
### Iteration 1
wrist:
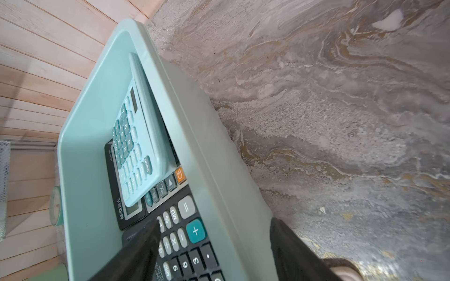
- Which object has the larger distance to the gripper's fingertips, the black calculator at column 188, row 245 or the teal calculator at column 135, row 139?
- the teal calculator

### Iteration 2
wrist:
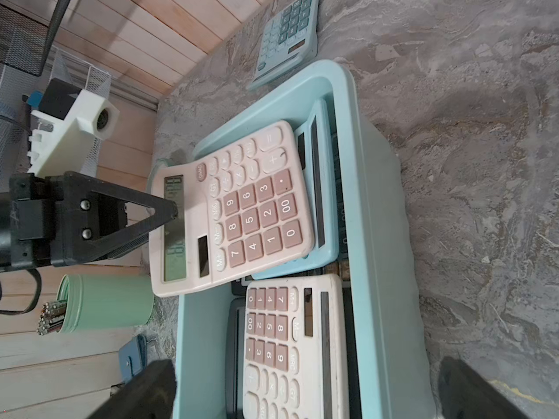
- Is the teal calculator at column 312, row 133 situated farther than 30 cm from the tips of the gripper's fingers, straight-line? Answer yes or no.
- no
